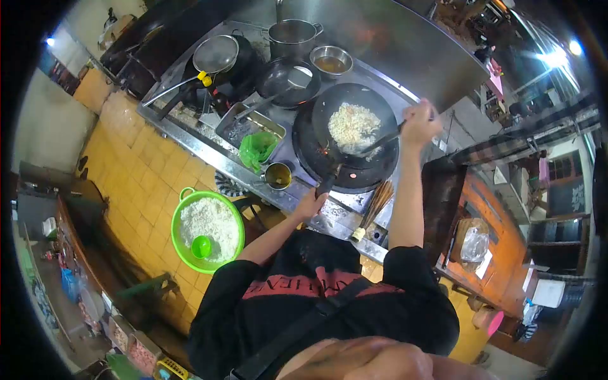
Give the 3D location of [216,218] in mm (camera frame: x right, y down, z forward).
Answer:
(-419, 122, 792)

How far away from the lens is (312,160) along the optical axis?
72.4cm

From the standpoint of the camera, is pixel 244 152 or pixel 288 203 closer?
pixel 244 152

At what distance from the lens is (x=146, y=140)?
1.27 m

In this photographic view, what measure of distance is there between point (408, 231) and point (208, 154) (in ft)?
2.42

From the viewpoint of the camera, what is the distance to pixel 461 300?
1.40 metres

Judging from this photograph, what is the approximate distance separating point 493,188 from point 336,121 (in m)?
3.00

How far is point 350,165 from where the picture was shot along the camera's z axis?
28.54 inches

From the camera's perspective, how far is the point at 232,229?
0.79 meters

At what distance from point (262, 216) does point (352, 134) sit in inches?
35.72

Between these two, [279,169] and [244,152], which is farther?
[279,169]

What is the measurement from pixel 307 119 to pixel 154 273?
5.478ft

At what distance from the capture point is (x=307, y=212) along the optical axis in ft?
1.81

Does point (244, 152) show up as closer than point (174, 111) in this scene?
Yes

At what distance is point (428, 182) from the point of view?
1037mm

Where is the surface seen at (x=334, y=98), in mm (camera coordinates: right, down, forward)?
(98, -384, 743)

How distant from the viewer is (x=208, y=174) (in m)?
1.32

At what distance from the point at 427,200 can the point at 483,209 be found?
37.7cm

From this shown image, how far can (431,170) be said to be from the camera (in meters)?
1.04

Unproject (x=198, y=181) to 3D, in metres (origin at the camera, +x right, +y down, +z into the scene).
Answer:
(-0.854, -0.076, 1.311)

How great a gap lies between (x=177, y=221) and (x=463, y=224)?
125.3 centimetres
